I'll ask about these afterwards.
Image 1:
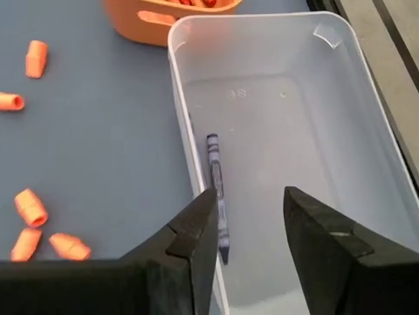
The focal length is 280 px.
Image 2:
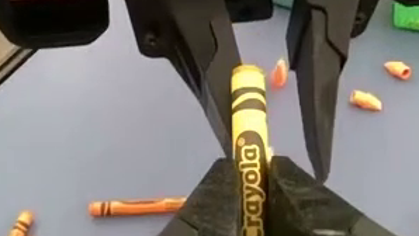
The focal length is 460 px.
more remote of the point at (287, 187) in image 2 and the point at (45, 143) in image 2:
the point at (45, 143) in image 2
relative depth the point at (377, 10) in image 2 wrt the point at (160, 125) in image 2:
11.3 cm
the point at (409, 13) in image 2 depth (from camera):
43.2 cm
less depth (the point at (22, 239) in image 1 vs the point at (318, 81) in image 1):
the point at (22, 239) in image 1
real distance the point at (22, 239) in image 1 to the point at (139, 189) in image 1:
7.2 cm
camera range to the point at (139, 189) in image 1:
19.9 cm
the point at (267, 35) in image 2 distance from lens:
44.7 cm
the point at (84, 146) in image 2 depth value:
34.9 cm
